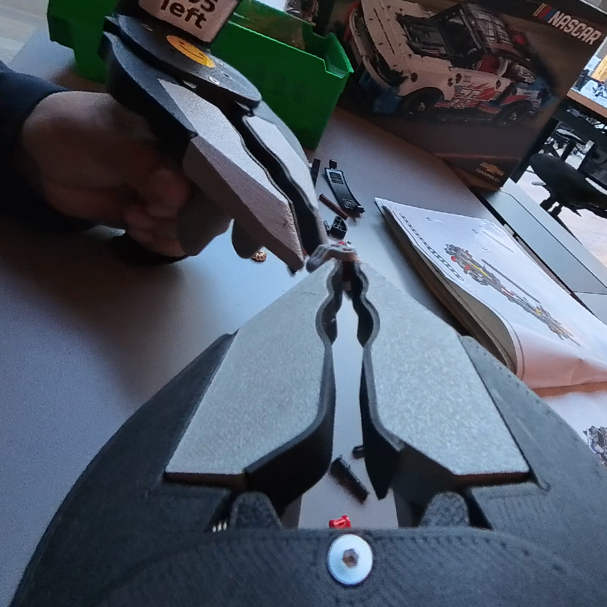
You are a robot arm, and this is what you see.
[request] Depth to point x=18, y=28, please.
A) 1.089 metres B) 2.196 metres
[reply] B
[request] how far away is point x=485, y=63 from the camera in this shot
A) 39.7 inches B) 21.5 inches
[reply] B
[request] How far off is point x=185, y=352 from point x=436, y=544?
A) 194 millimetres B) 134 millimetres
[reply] A
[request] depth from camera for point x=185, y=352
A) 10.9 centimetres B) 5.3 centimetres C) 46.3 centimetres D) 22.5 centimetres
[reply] D
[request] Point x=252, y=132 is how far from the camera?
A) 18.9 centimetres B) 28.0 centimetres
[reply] A
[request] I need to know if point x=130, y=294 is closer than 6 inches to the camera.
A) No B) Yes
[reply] A
